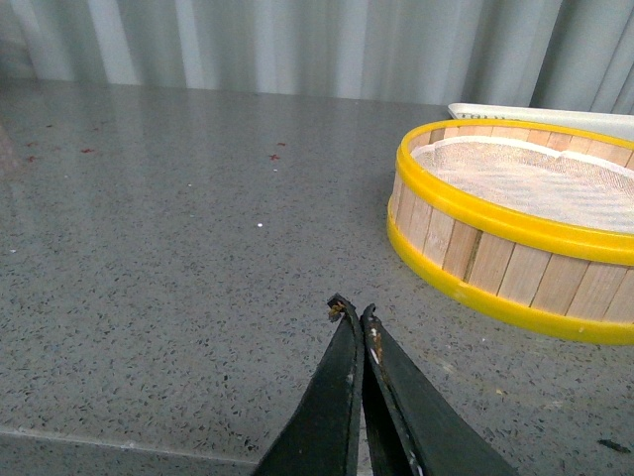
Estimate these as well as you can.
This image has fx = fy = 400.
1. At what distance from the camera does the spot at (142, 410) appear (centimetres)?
17.5 cm.
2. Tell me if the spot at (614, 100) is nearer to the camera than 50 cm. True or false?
False.
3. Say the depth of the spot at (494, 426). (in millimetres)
175 mm.
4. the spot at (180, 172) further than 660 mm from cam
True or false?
False.
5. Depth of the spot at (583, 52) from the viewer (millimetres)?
651 mm.
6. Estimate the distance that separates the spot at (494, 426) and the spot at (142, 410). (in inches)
6.2 in.
